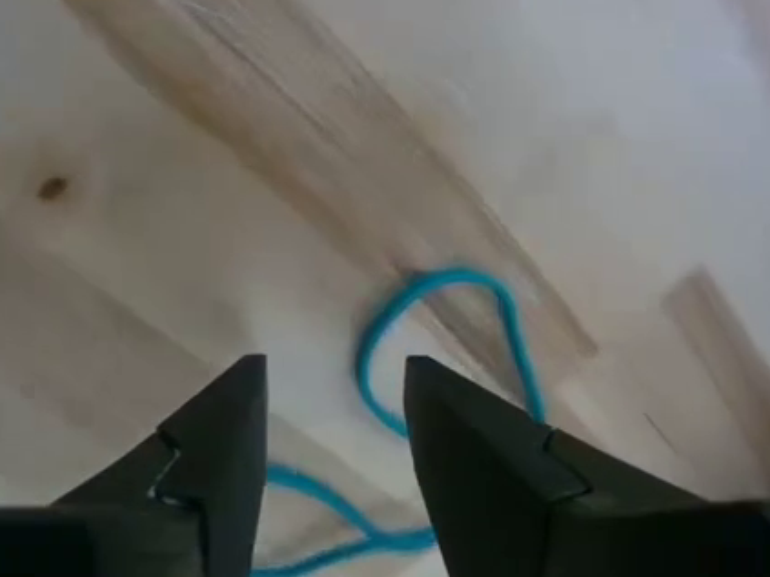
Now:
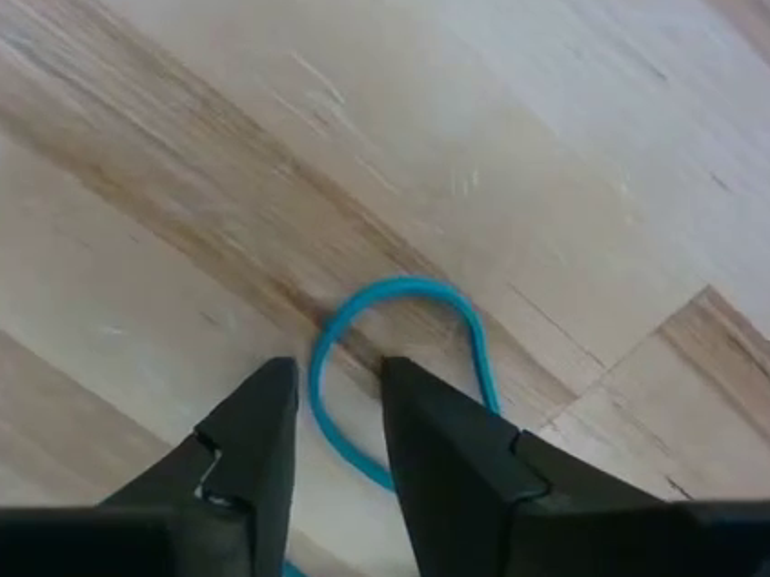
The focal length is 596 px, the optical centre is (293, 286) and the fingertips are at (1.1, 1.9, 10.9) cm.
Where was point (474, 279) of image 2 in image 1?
[546, 257]
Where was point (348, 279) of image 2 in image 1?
[447, 252]
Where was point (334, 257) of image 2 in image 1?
[440, 233]
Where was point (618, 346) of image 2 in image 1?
[631, 312]
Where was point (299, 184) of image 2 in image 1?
[425, 166]
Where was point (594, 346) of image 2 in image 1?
[609, 308]
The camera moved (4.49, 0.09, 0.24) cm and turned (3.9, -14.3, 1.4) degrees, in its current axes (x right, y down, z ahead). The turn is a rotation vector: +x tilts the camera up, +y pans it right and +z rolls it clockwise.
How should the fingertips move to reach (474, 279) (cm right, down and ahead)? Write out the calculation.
Match in image 1: (546, 257)
Lens distortion: small
Corrected for the turn = (546, 257) rotated by (-3.9, 14.3, -1.4) degrees = (746, 287)
Disparity in x = 746 - 474 = 272 px
Pixels from centre = 746 - 293 = 453 px
Depth = (focal length * move right - pixels from centre * move ahead) / disparity = (596 * 4.49 - 453 * 0.24) / 272 = (2676.04 - 108.72) / 272 = 2567.32 / 272 = 9.4 cm
Right of the camera = (x - centre x) * depth / focal length = (474 - 293) * 9.4 / 596 = 2.9 cm
Down from the camera = (y - centre y) * depth / focal length = (279 - 286) * 9.4 / 596 = -0.1 cm
From the fingertips = (right, down, depth) - fingertips = (2.9, -0.1, 9.4) - (1.1, 1.9, 10.9) = (1.8, -2.0, -1.5) cm
Is that point where the fingertips would close? no
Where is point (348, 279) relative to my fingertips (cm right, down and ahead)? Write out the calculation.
Match in image 1: (447, 252)
Lens distortion: small
Corrected for the turn = (447, 252) rotated by (-3.9, 14.3, -1.4) degrees = (620, 285)
Disparity in x = 620 - 348 = 272 px
Pixels from centre = 620 - 293 = 327 px
Depth = (focal length * move right - pixels from centre * move ahead) / disparity = (596 * 4.49 - 327 * 0.24) / 272 = (2676.04 - 78.48) / 272 = 2597.56 / 272 = 9.5 cm
Right of the camera = (x - centre x) * depth / focal length = (348 - 293) * 9.5 / 596 = 0.9 cm
Down from the camera = (y - centre y) * depth / focal length = (279 - 286) * 9.5 / 596 = -0.1 cm
From the fingertips = (right, down, depth) - fingertips = (0.9, -0.1, 9.5) - (1.1, 1.9, 10.9) = (-0.2, -2.0, -1.4) cm
Is that point where the fingertips would close? no
